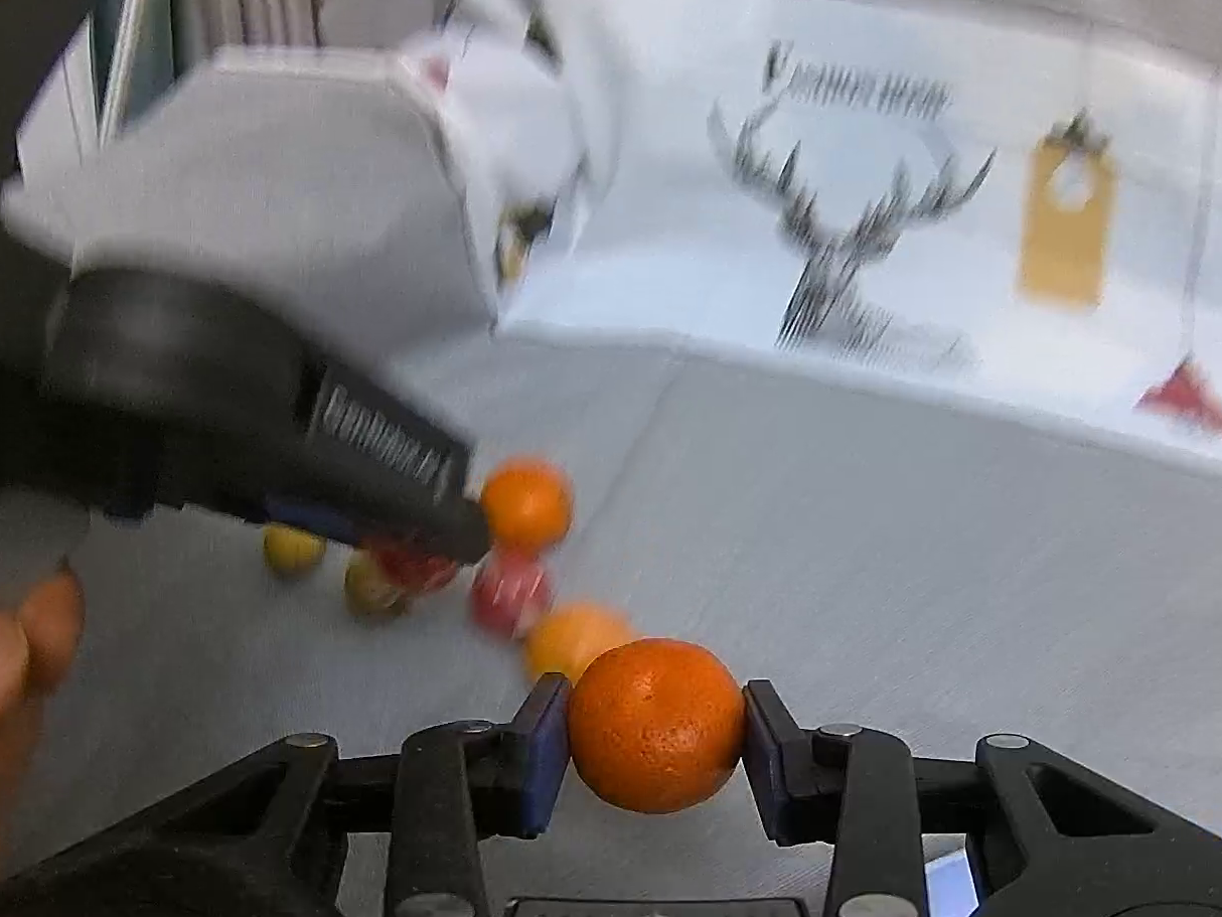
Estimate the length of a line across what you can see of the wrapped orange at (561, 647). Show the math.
Real span ≈ 3.5 cm
Endpoints: (528, 672), (612, 610)
Span in the image = sqrt((612 - 528)^2 + (672 - 610)^2) = 104 px
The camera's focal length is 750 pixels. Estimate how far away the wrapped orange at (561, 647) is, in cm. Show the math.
Depth = focal length * real span / span in the image = 750 * 3.5 / 104 = 25.2 cm
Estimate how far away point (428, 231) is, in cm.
37.9
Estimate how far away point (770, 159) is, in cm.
47.7
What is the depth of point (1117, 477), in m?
0.35
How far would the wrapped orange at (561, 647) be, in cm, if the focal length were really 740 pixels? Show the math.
Depth = focal length * real span / span in the image = 740 * 3.5 / 104 = 24.9 cm
